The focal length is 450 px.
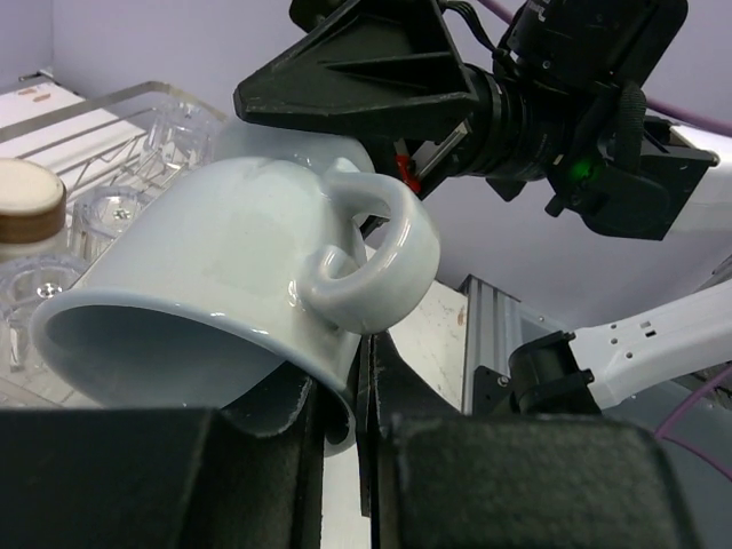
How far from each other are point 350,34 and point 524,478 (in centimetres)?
17.2

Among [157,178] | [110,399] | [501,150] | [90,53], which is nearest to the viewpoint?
[110,399]

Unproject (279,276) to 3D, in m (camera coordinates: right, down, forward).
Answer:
(-0.023, 0.000, 0.107)

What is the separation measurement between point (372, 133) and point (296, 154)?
0.03m

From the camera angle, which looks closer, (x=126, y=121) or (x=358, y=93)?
(x=358, y=93)

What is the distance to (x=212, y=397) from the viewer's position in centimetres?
14.1

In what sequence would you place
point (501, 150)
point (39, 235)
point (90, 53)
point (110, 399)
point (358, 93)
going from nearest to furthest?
point (110, 399), point (358, 93), point (501, 150), point (39, 235), point (90, 53)

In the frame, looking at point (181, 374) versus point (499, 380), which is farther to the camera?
point (499, 380)

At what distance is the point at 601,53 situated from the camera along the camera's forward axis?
0.21 metres

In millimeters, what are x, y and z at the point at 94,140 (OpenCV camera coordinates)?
(-371, -183, 587)

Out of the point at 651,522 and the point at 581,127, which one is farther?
the point at 581,127

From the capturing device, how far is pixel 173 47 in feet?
2.12

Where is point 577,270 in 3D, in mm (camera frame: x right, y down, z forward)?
(324, -12, 705)

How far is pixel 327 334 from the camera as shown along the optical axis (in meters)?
0.11

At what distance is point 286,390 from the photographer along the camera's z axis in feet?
0.30

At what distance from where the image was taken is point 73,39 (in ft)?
2.20

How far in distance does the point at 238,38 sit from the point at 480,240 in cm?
46.4

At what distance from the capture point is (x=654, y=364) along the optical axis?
0.38 meters

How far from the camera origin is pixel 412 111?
15.4 cm

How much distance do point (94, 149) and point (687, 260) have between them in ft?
2.78

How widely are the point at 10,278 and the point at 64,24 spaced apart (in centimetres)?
58.4

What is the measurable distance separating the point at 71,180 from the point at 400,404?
0.58 m

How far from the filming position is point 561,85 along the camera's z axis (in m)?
0.23
